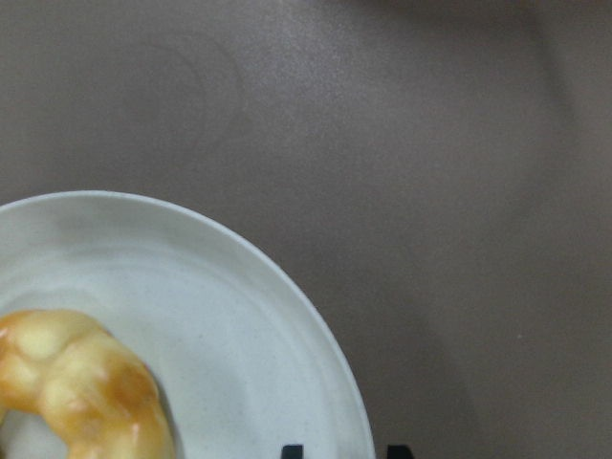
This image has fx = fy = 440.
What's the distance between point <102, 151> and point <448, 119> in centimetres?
14.0 centimeters
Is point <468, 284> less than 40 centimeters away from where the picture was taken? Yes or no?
yes
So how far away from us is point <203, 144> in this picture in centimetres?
17.9 centimeters
